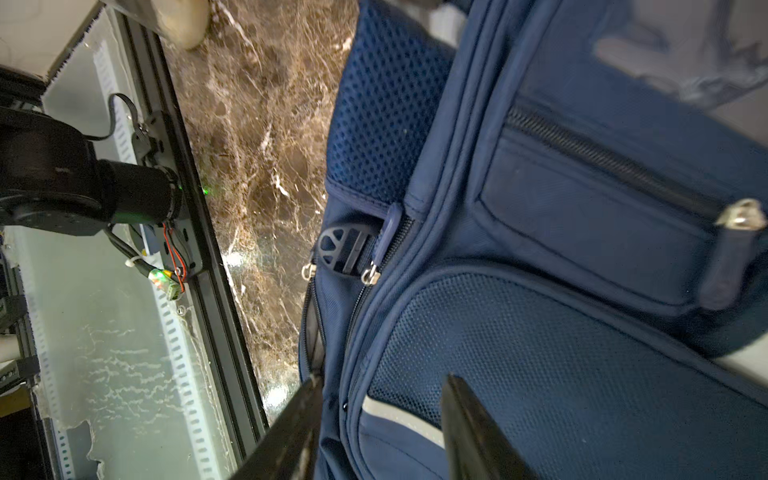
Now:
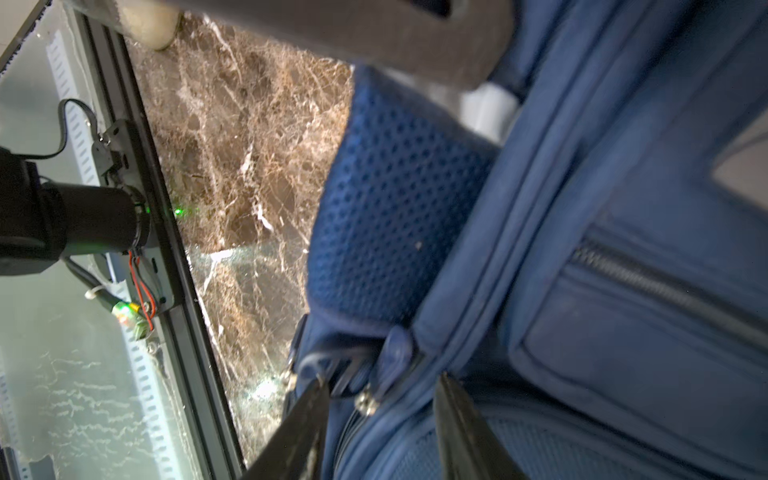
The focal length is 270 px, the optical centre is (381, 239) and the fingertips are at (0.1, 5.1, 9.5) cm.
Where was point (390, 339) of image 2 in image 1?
[388, 214]
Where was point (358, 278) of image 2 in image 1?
[363, 156]
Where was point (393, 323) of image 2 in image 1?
[390, 202]
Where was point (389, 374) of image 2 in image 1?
[387, 237]
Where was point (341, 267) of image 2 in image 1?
[350, 145]
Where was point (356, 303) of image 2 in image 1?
[361, 179]
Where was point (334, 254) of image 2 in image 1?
[345, 134]
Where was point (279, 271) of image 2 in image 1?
[294, 231]
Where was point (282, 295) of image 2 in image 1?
[297, 252]
